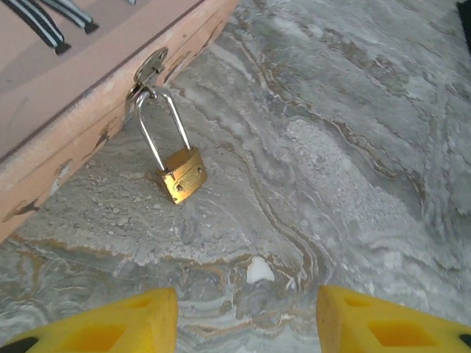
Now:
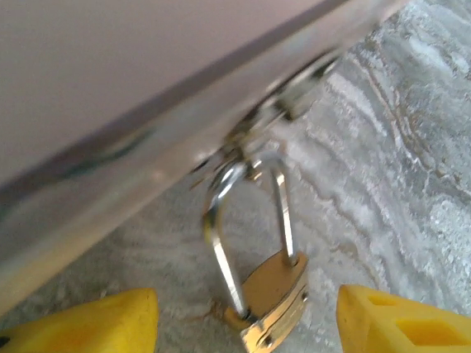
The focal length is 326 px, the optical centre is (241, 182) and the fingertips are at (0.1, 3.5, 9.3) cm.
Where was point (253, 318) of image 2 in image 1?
[168, 171]
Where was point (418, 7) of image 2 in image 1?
out of view
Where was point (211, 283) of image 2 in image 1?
[144, 162]
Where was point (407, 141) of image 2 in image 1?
[270, 84]
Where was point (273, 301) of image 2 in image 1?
[177, 164]
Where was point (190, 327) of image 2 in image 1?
[134, 183]
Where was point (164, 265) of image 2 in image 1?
[117, 154]
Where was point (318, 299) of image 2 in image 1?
[209, 172]
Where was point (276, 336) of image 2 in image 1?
[185, 187]
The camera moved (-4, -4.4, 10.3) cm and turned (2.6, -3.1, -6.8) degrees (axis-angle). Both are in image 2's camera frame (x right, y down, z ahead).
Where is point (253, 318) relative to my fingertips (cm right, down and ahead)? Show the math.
Same point in image 1: (168, 171)
Lens distortion: small
Corrected for the turn = (168, 171) rotated by (-2.6, 3.1, 6.8) degrees = (187, 178)
Disparity in y = 178 - 318 = -140 px
Pixels from centre = 178 - 182 = -4 px
Depth = (focal length × move down - pixels from centre × move ahead) / disparity = (326 × (-4.4) - (-4) × 10.3) / (-140) = (-1434.4 - (-41.2)) / (-140) = -1393.2 / (-140) = 10.0 cm
Right of the camera = (x - centre x) × depth / focal length = (253 - 241) × 10.0 / 326 = 0.4 cm
Down from the camera = (y - centre y) × depth / focal length = (318 - 182) × 10.0 / 326 = 4.2 cm
Offset = (right, down, depth) - fingertips = (0.4, 4.2, 10.0) - (0.1, 3.5, 9.3) = (0.3, 0.7, 0.7) cm
Would the fingertips close on that exact spot? yes
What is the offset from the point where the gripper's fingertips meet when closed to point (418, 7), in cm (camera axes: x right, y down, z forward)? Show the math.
Same point in image 1: out of view, so can't triangulate
Estimated depth ≈ 20.8 cm
Right of the camera ≈ 11.5 cm
Down from the camera ≈ -11.4 cm
Offset = (right, down, depth) - fingertips = (11.5, -11.4, 20.8) - (0.1, 3.5, 9.3) = (11.4, -14.9, 11.5) cm
Would the fingertips close on that exact spot? no
